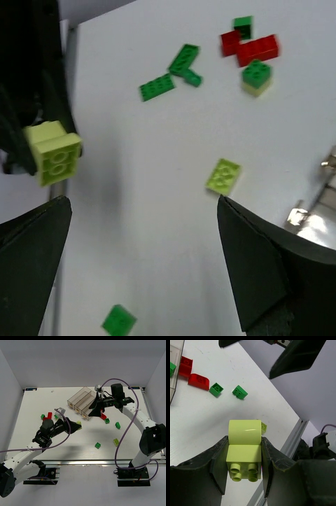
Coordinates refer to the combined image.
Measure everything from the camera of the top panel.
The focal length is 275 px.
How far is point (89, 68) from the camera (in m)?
0.60
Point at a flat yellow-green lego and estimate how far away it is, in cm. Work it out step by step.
Position in the image: (225, 174)
Opposite edges: (212, 171), (234, 182)
Size in the image = √((234 − 212)² + (182 − 171)²) = 25 px
Real size ≈ 3.5 cm
Distance = focal length × real size ÷ size in the image = 275 × 3.5 ÷ 25 = 38.5 cm
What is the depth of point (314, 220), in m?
0.33
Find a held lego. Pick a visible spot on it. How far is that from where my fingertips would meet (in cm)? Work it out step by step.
Where the fingertips would meet: at (144, 202), depth ≈ 14.9 cm
Held lego: at (54, 150), depth ≈ 19.7 cm
Forward = object depth − fingertip depth = 19.7 − 14.9 = 4.8 cm
Right of the fingertips ≈ -6.6 cm
Down from the fingertips ≈ -3.2 cm
Total distance = √(forward² + right² + down²) = √(4.8² + (-6.6)² + (-3.2)²) = 8.8 cm
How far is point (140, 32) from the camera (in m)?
0.59
